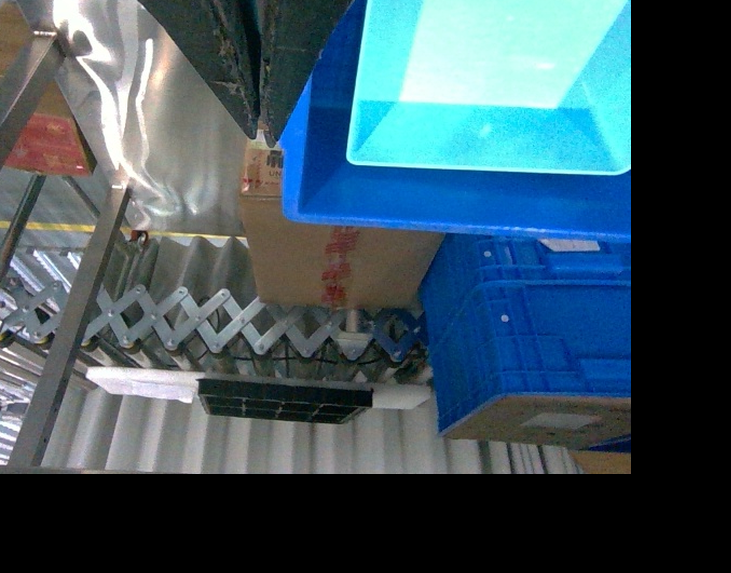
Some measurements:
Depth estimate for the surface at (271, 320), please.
1109 mm

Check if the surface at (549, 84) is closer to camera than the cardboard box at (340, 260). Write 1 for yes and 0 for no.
1

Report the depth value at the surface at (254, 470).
1461 mm

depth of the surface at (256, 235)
834 mm

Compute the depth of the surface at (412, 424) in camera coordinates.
1584 mm

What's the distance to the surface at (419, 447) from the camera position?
1538 mm

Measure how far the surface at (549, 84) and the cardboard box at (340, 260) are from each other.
501 mm

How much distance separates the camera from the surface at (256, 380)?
1140 mm

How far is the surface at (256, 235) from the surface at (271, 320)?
348 mm

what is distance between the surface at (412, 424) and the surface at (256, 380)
737 mm

